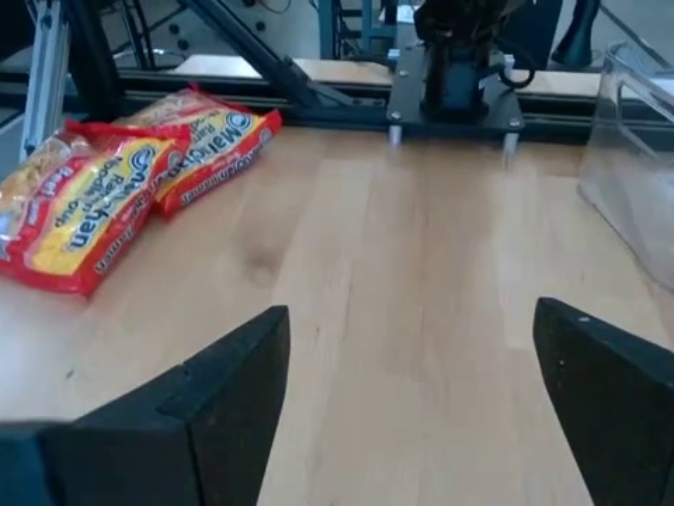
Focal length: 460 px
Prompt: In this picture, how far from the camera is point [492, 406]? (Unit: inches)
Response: 8.6 in.

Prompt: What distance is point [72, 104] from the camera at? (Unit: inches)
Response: 18.2 in.

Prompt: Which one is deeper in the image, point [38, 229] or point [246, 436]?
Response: Point [38, 229].

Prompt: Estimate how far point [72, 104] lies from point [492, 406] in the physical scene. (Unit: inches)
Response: 18.6 in.

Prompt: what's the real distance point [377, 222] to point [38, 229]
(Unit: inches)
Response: 8.7 in.

